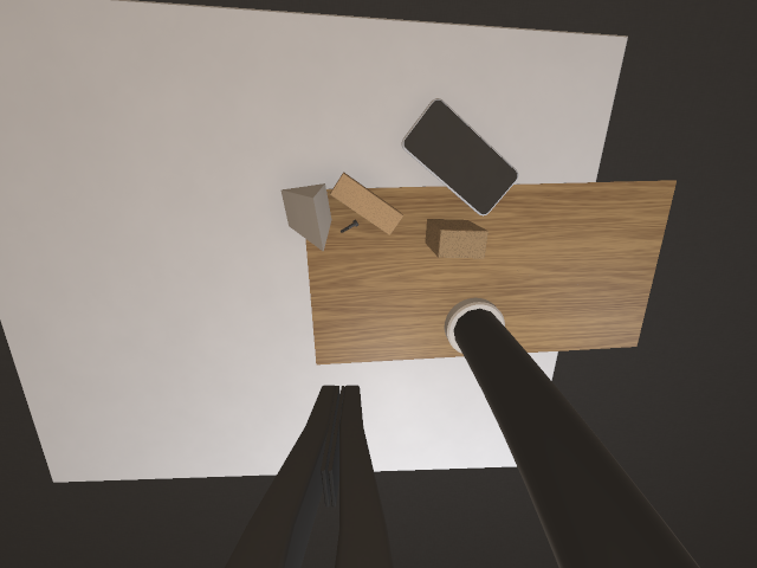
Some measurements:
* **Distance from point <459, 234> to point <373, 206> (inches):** 4.5 in
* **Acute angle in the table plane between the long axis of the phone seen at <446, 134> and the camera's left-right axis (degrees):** 38°
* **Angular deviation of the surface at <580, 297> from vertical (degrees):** 90°
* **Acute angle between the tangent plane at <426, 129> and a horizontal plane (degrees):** 0°
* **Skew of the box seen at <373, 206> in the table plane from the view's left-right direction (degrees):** 35°
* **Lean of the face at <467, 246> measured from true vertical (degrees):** 90°
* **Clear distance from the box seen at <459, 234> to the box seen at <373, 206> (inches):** 1.5 in
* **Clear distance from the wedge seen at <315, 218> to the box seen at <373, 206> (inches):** 0.2 in
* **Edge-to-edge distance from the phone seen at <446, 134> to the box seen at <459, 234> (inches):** 0.6 in
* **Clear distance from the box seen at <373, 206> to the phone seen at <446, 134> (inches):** 2.6 in
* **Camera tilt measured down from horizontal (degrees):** 70°
